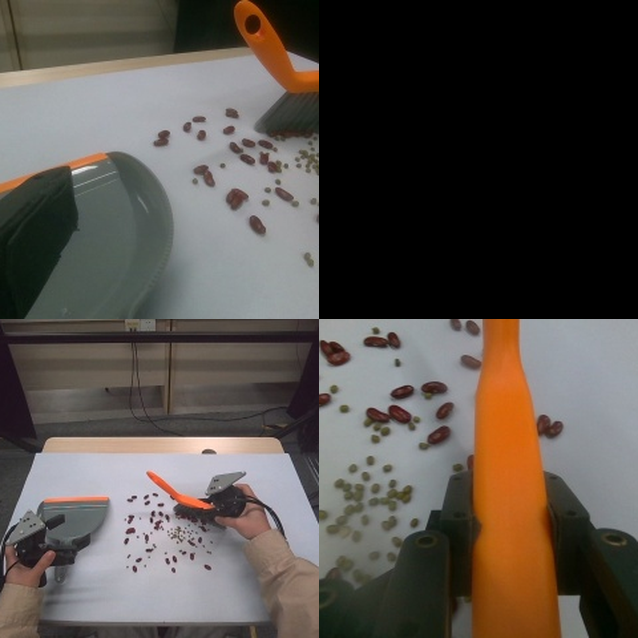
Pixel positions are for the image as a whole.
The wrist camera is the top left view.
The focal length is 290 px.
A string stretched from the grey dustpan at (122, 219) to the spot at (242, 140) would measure 172 mm.
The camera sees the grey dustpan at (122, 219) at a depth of 208 mm.
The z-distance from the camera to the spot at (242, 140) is 315 mm.
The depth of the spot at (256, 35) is 256 mm.
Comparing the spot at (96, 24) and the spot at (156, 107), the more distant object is the spot at (96, 24).
